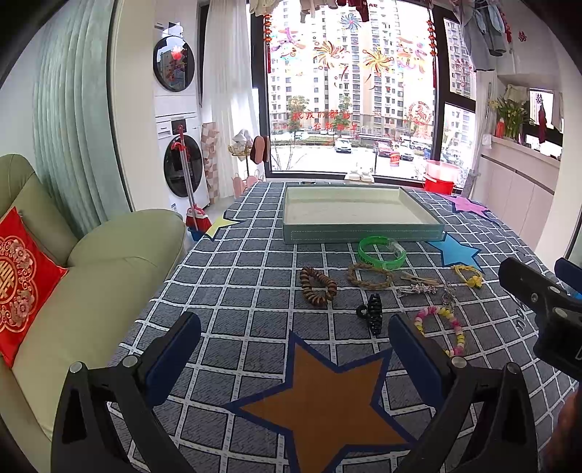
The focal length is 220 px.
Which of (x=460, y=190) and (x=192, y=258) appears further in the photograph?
(x=460, y=190)

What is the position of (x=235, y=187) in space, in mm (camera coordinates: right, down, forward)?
(-519, -553, 1922)

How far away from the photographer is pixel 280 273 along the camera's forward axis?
0.297 m

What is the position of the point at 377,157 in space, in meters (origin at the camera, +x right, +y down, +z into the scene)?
(0.846, -0.912, 2.008)

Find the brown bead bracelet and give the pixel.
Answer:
[318,287]

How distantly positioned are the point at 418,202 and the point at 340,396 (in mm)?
427

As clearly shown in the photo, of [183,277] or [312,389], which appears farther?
[183,277]

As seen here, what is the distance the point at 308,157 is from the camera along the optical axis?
2134 millimetres

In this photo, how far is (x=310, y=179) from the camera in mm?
2185

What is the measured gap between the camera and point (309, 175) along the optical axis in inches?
85.57

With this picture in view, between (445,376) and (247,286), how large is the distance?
248mm

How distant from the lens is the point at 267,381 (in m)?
0.171

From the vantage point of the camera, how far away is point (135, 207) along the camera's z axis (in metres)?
0.804

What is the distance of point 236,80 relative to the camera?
1.603 meters

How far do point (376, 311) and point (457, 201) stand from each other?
57.1cm

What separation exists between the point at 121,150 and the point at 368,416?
42.60 inches

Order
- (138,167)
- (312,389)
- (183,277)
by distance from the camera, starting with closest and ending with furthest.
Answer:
(312,389), (183,277), (138,167)

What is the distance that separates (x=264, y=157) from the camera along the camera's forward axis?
1865 mm
